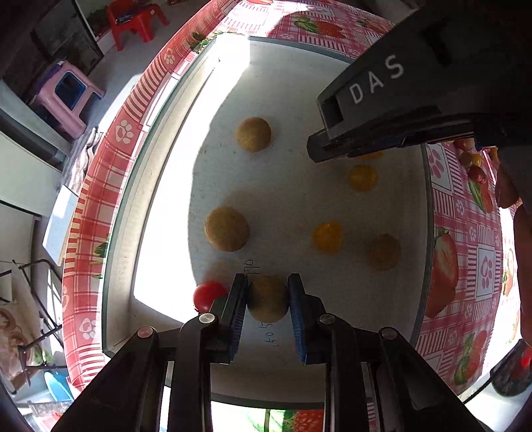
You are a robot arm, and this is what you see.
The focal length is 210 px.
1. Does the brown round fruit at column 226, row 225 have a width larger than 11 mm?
Yes.
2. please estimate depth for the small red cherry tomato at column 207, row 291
Somewhere near 111 mm.
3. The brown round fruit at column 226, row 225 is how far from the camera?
Close to 115 mm.
